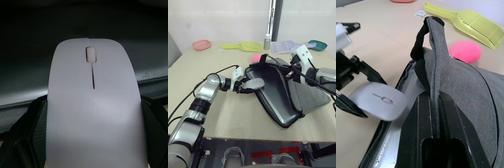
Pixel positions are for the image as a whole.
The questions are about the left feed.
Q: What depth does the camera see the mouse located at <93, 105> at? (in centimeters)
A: 7.8cm.
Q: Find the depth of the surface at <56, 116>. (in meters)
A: 0.076m.
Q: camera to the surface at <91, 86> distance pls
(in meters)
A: 0.083m.
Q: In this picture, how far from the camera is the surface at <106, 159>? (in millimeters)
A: 71mm.
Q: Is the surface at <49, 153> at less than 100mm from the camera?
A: Yep.
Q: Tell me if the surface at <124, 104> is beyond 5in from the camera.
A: Nope.
